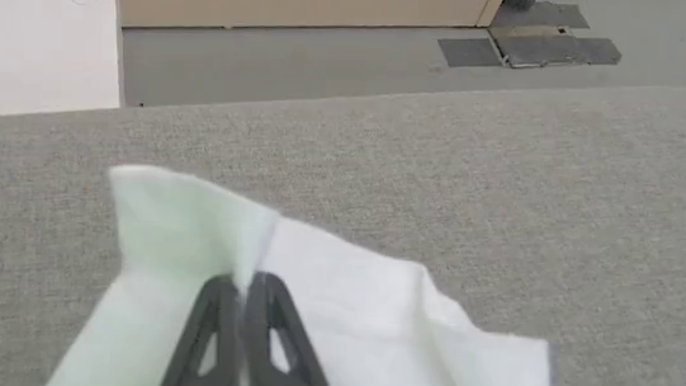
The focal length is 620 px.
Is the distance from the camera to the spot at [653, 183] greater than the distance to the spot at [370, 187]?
Yes
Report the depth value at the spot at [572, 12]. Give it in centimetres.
Looks like 97.9 cm.
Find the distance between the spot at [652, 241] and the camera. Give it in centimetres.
22.5 cm from the camera.
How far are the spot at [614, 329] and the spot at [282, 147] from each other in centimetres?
About 11.8 cm.
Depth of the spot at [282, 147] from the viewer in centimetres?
The spot at [282, 147] sits about 21.8 cm away.
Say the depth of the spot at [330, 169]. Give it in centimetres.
21.6 cm from the camera.
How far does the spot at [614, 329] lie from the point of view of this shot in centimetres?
The depth is 19.7 cm.
